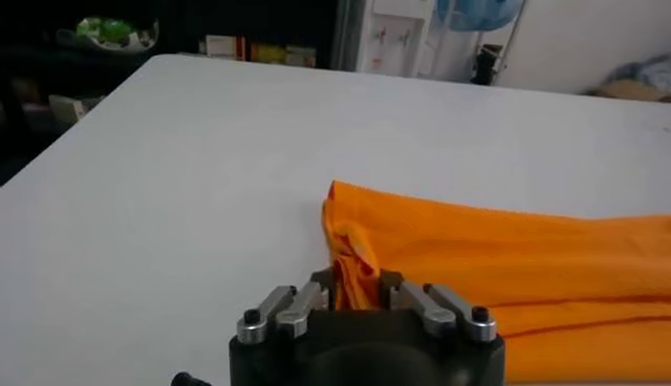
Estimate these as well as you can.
Question: Range to the shirt seen at 355,262? No need to be exact. Tell me briefly.
Answer: 248 millimetres or so.

Question: between the spot at 70,275 and the spot at 384,223 which is further from camera
Tell me briefly.
Answer: Looks like the spot at 384,223.

Question: Is it the spot at 188,125 or the spot at 538,245 that's farther from the camera? Tell me briefly.
Answer: The spot at 188,125, by depth.

Question: For this photo, is the spot at 130,36 or the spot at 316,137 closer to the camera? Answer in a sentence.
Answer: The spot at 316,137 sits closer.

Question: Please tell me the depth of the spot at 645,194 as seen from the camera. No need to be exact. Answer in a sentence.
Answer: Its depth is about 390 millimetres.

Question: Give the 3D distance separating the spot at 538,245 and the shirt seen at 355,262. No need to be exact. Tell me briefly.
Answer: About 152 millimetres, straight-line.

